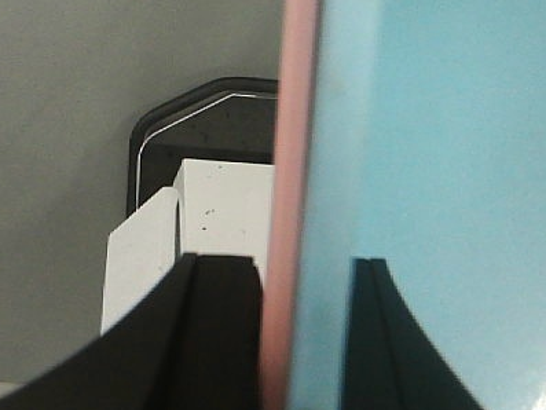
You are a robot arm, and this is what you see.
What's the as-the-crow-flies distance from the pink box @ [299, 63] to the point at [88, 150]? [centimetres] A rough figure will do. Spell it out. Answer: Eighty-eight centimetres.
Under 3.7 centimetres from the camera, the pink box @ [299, 63]? Answer: No.
camera to the point at [88, 150] longer than camera to the point at [79, 399]? Answer: Yes.
How far is the point at [110, 79] from me, looking through this camera? [centimetres] A rough figure will do. Spell it out. Answer: Ninety-one centimetres.
Using depth, how far is the point at [79, 399] from the point at [7, 246]? [centimetres] A rough figure will do. Spell it out. Answer: Ninety-four centimetres.
Which of the point at [296, 106] and the point at [7, 246] is at the front, depth-wise? Answer: The point at [296, 106].
